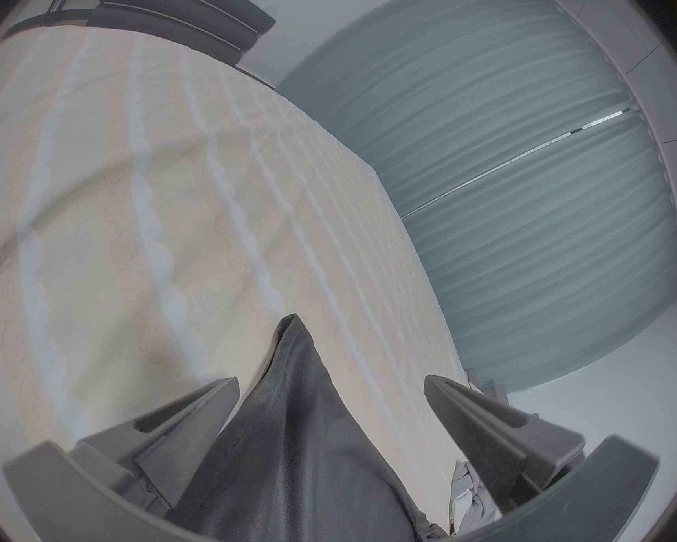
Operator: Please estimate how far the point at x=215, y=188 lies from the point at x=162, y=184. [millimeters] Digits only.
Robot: 47
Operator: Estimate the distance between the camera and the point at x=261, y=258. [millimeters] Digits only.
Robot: 170
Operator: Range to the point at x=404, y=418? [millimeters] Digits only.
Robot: 259
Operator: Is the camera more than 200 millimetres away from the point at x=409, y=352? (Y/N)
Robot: Y.
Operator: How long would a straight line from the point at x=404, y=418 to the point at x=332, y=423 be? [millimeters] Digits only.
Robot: 193
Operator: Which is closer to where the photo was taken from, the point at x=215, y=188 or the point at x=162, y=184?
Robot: point at x=162, y=184
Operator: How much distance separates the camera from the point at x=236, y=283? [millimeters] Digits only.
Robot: 140
